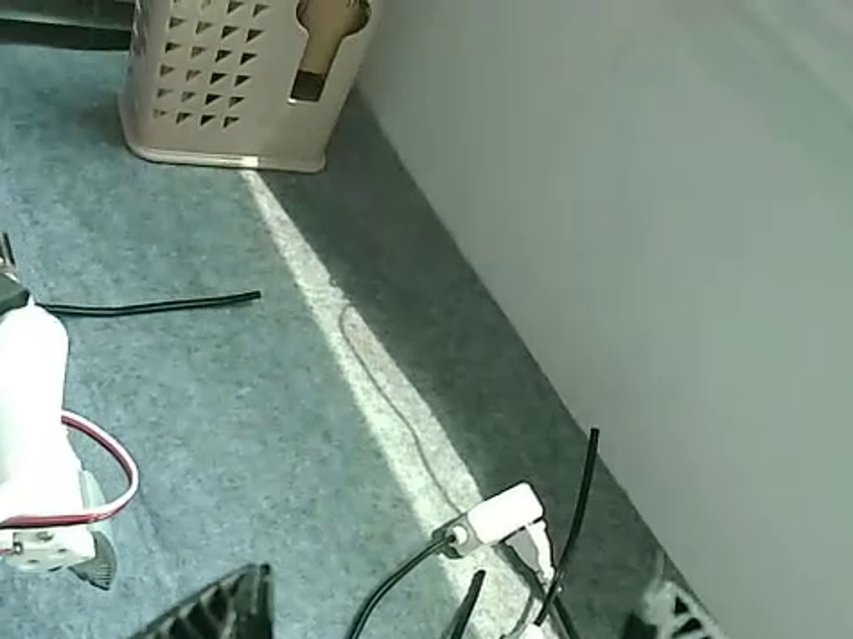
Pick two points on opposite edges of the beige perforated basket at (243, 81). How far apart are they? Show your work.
Actual span ≈ 14.4 cm
Edge pixels: (124, 86), (352, 86)
Apparent span = 352 − 124 = 228 px
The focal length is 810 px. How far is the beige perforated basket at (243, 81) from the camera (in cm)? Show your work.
Distance = focal length × actual span ÷ apparent span = 810 × 14.4 ÷ 228 = 51.2 cm
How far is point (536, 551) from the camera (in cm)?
44.0
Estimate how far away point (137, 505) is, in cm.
39.4
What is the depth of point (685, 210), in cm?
43.8
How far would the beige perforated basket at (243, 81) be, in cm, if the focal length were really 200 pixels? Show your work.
Distance = focal length × actual span ÷ apparent span = 200 × 14.4 ÷ 228 = 12.6 cm
